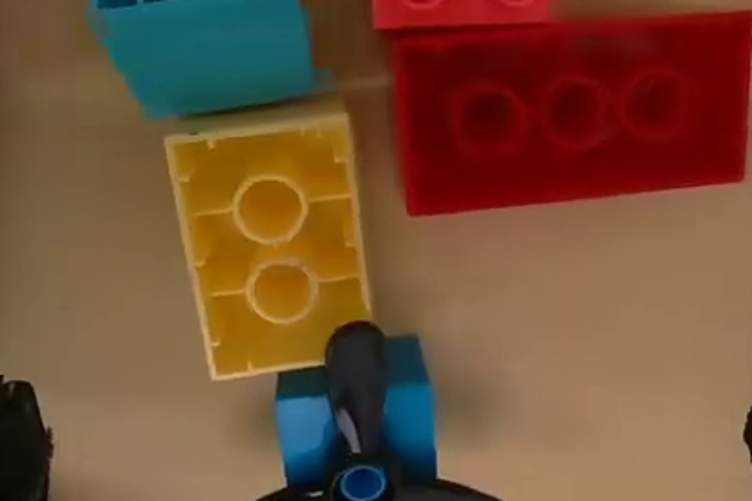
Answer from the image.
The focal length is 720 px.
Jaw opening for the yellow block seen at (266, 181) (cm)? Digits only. 3.3
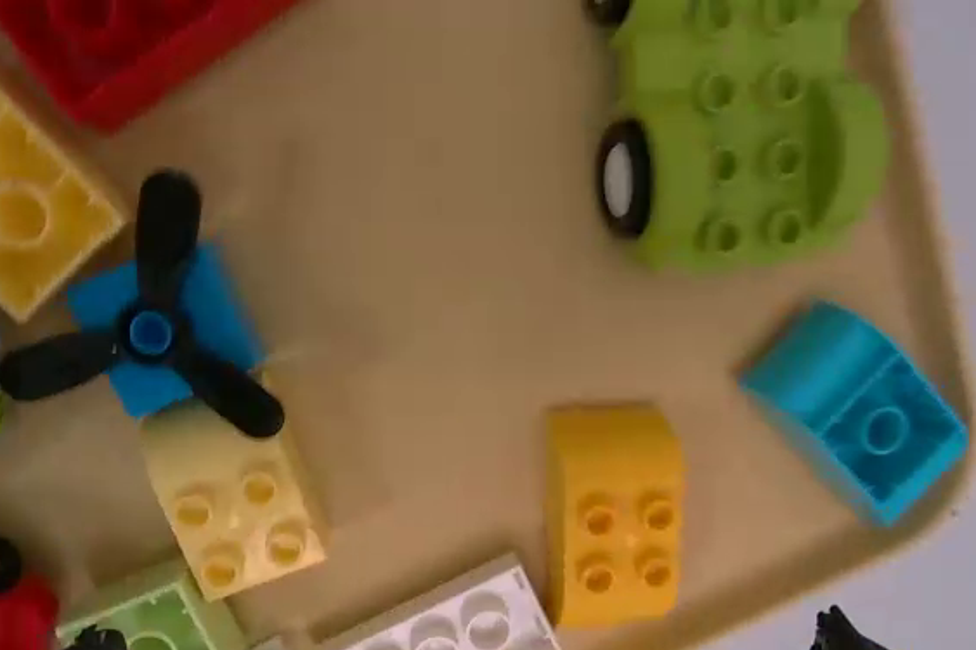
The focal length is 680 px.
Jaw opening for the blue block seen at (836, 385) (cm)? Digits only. 3.6
